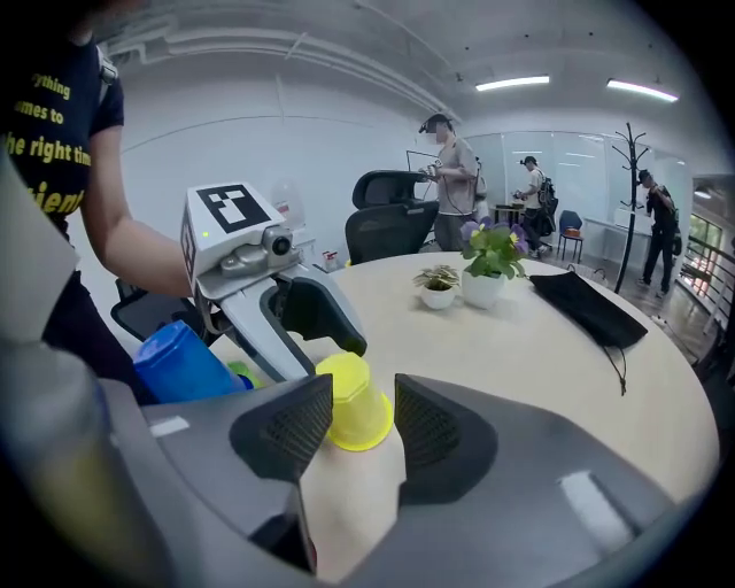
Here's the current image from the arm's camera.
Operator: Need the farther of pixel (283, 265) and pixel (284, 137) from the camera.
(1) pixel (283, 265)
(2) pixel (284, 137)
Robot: 2
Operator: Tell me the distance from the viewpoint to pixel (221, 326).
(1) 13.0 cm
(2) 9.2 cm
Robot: 1
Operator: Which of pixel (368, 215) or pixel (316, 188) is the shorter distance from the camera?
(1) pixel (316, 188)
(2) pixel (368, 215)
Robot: 2
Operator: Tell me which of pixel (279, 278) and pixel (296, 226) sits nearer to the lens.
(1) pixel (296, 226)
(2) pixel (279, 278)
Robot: 2
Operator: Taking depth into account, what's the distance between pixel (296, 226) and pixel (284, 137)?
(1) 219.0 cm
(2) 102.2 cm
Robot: 2
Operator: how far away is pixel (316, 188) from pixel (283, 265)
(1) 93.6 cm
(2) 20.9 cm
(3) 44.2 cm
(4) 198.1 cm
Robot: 4
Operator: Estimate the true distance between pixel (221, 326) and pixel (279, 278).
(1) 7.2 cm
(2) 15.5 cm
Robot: 1
